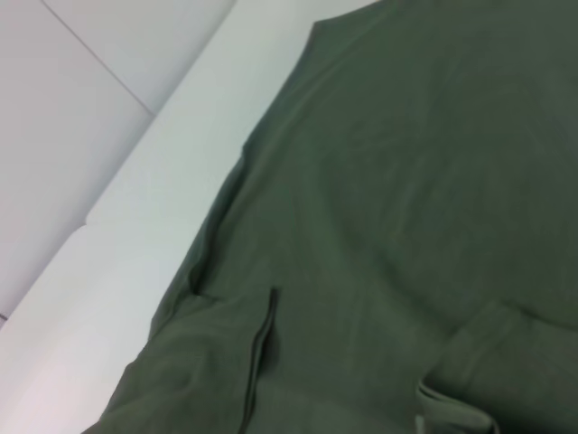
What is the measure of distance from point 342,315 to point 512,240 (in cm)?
11.3

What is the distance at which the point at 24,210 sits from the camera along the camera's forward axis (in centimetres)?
77.2

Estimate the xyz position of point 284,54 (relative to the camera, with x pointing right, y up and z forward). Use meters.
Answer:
(-0.013, 0.221, 0.735)

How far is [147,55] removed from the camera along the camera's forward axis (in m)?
0.922

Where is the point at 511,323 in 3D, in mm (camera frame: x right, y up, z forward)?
(110, -52, 279)

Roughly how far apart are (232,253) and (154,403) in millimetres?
144

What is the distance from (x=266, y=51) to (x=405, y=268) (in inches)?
20.82

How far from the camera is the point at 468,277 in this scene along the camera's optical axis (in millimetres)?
315

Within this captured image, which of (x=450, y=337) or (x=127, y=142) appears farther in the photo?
(x=127, y=142)

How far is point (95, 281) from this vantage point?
0.625 metres

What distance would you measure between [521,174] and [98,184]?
67.6 centimetres

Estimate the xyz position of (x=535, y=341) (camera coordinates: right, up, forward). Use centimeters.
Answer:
(11.6, -5.8, 26.6)

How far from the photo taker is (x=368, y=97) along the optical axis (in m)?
0.520

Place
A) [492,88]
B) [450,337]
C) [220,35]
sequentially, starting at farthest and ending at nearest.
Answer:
1. [220,35]
2. [492,88]
3. [450,337]

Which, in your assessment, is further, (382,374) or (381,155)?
(381,155)

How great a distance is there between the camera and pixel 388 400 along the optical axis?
0.964 ft

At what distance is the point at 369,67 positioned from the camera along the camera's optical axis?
1.827ft

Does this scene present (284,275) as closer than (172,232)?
Yes

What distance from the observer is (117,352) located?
49.5 centimetres

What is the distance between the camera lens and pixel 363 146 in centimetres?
47.0

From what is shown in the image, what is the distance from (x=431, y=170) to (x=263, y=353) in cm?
17.6

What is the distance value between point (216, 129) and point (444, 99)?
1.139ft

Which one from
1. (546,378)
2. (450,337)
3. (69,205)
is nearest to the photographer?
(546,378)
